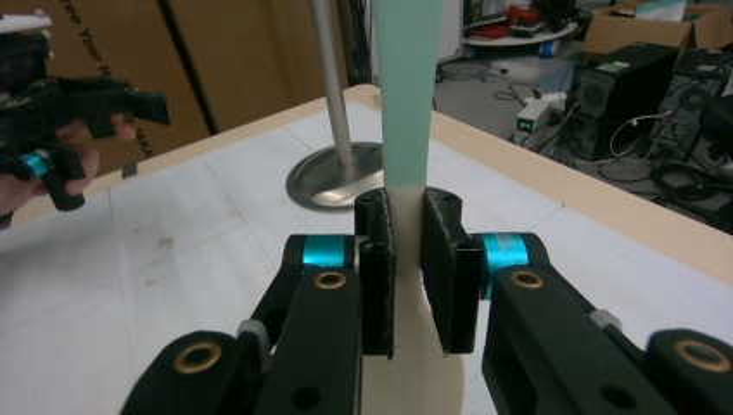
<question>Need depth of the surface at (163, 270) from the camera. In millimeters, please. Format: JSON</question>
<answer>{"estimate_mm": 356}</answer>
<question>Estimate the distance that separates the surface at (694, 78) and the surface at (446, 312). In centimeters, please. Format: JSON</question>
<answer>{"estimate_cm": 170.7}</answer>
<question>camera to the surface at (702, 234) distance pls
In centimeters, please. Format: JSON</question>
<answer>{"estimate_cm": 31.3}</answer>
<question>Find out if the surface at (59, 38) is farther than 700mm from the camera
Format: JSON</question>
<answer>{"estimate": true}</answer>
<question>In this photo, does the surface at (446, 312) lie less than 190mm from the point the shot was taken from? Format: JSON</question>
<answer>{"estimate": true}</answer>
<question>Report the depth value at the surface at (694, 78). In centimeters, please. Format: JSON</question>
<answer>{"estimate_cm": 128.4}</answer>
